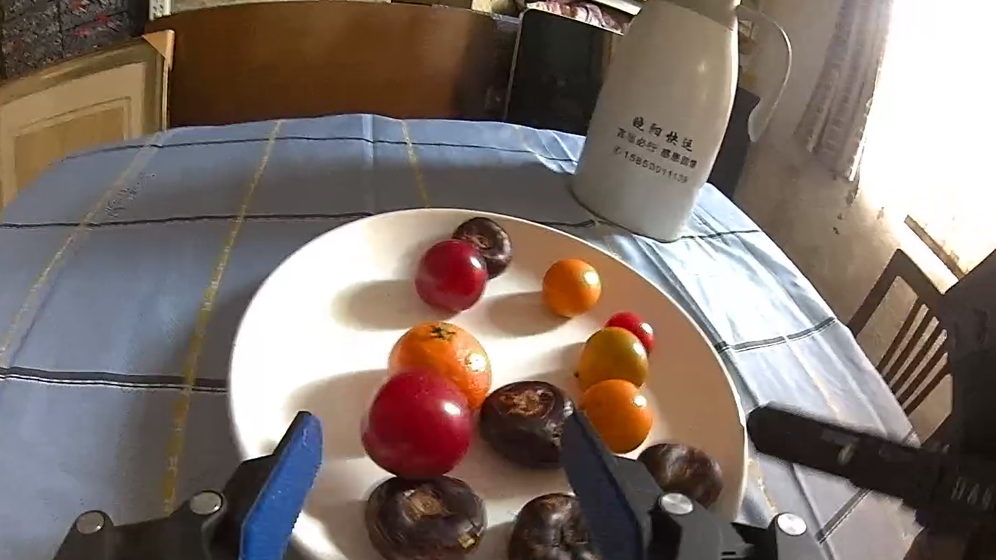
**Who is nearer to the camera, the tall white jug at column 662, row 106 or the dark brown fruit at column 683, row 473? Tell me briefly.**
The dark brown fruit is closer.

**The red fruit at column 418, row 423 — how wide is it in reality? Tell me briefly.**
Probably around 3.7 cm.

**Hey, which is nearer the camera, the white oval plate at column 321, row 299 or the red fruit at column 418, row 423? Tell me briefly.**
Going with the red fruit.

**What depth does the camera see the orange at column 442, row 353 at? Tell me briefly.**
It's 17.3 cm away.

**Based on this photo, what's the distance between the red fruit at column 418, row 423 and the orange at column 442, row 353? Tell me briefly.**
Around 4.4 cm.

